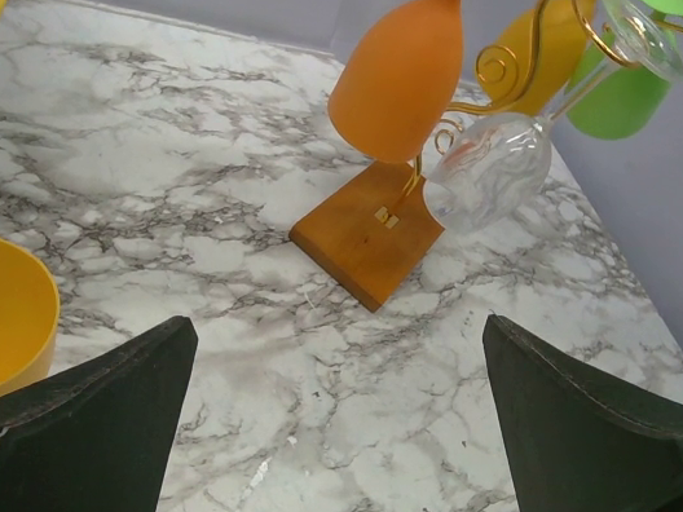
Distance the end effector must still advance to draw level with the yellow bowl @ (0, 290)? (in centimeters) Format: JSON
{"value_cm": 7}
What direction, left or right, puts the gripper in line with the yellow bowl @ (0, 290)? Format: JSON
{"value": "left"}
